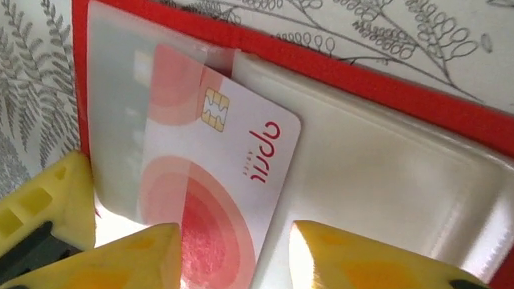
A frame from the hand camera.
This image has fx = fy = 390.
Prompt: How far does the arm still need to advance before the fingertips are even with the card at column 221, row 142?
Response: 3.1 cm from the fingertips.

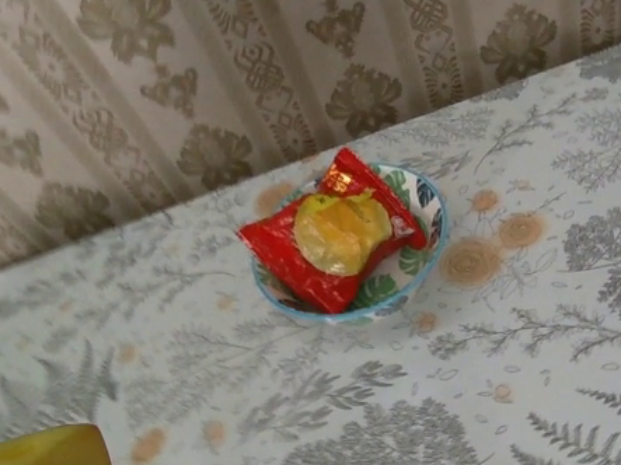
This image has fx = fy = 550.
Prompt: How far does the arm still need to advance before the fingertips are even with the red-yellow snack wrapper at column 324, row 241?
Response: 23.6 cm from the fingertips.

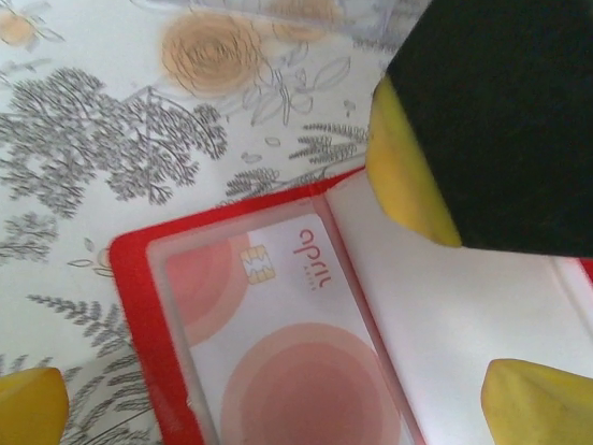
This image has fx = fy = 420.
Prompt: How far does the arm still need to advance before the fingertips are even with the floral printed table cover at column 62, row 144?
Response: 8.2 cm from the fingertips.

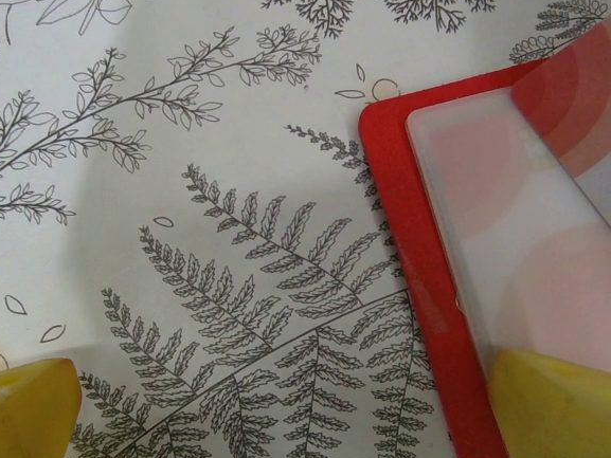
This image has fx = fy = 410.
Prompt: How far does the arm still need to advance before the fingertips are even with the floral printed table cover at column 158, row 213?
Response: 2.8 cm from the fingertips.

